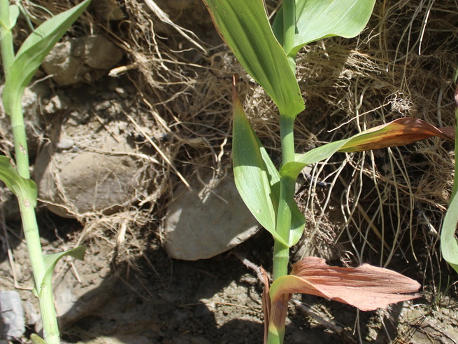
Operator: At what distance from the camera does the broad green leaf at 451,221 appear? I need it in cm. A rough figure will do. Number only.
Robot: 33
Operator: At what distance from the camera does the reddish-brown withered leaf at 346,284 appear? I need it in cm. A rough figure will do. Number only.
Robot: 34
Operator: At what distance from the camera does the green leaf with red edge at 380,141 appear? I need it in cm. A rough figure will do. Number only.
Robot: 36
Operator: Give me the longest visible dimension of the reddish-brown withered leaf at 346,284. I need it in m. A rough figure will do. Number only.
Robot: 0.07
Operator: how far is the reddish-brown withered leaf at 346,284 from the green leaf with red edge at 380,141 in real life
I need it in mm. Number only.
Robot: 72
